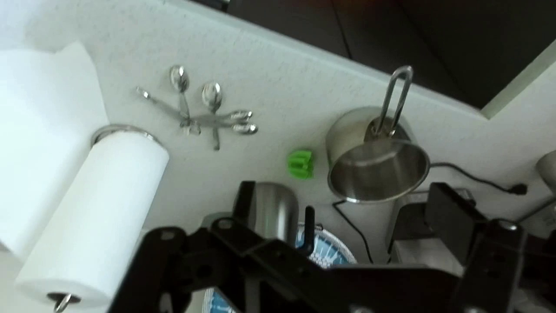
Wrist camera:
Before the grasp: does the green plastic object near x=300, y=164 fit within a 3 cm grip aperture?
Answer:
nope
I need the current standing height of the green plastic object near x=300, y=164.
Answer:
~5.1 cm
